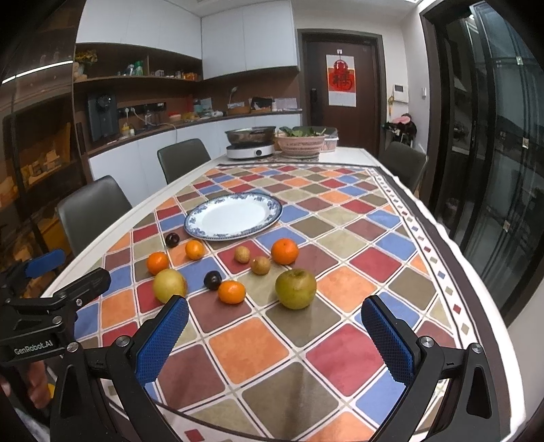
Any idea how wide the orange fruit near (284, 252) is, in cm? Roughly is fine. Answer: About 4cm, judging by the image.
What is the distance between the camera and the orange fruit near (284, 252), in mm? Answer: Somewhere near 299mm.
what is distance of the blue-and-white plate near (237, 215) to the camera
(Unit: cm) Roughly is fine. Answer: The depth is 46cm.
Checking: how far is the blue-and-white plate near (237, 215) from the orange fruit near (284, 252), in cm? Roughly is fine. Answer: Around 20cm.
